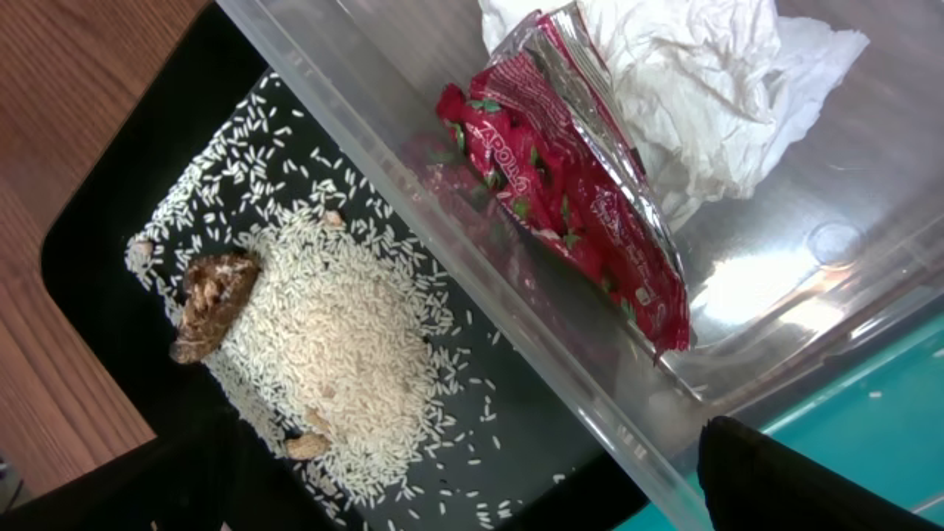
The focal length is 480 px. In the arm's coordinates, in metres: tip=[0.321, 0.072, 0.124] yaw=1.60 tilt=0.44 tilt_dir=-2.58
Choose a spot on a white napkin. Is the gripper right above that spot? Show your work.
White napkin: at (726, 68)
Spot straight below the gripper: (537, 320)
Offset right in the picture ~ 0.067 m
Offset up in the picture ~ 0.096 m
Picture right, in the arm's axes = (cos(yaw), sin(yaw)) = (cos(1.60), sin(1.60)) = (-0.029, 1.000)
Picture up, in the arm's axes = (-sin(yaw), cos(yaw)) = (-1.000, -0.029)
Move = offset right * picture right + offset up * picture up = 0.067 * (-0.029, 1.000) + 0.096 * (-1.000, -0.029) = (-0.098, 0.064) m
Goal = tip + move = (0.321, 0.072) + (-0.098, 0.064) = (0.223, 0.136) m
Length of the move = sqrt((-0.098)**2 + 0.064**2) = 0.117 m
Lined up (within 0.02 m)? 0.117 >= 0.02, so no
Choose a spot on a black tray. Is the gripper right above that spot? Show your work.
Black tray: at (214, 67)
Spot straight below the gripper: (537, 320)
Offset right in the picture ~ -0.152 m
Offset up in the picture ~ 0.117 m
Picture right, in the arm's axes = (cos(yaw), sin(yaw)) = (cos(1.60), sin(1.60)) = (-0.029, 1.000)
Picture up, in the arm's axes = (-sin(yaw), cos(yaw)) = (-1.000, -0.029)
Move = offset right * picture right + offset up * picture up = -0.152 * (-0.029, 1.000) + 0.117 * (-1.000, -0.029) = (-0.113, -0.155) m
Goal = tip + move = (0.321, 0.072) + (-0.113, -0.155) = (0.208, -0.083) m
Length of the move = sqrt((-0.113)**2 + (-0.155)**2) = 0.192 m
Lined up (within 0.02 m)? 0.192 >= 0.02, so no
